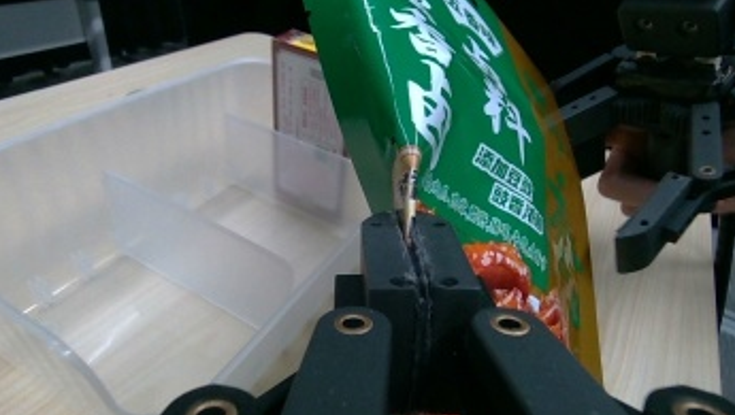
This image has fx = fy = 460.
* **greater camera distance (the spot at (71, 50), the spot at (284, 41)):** The spot at (71, 50).
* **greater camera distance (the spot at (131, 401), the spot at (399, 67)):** The spot at (131, 401).
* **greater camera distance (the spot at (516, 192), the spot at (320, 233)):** The spot at (320, 233).
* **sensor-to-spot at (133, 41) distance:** 205.7 centimeters.
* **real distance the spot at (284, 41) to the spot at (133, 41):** 214.1 centimeters.
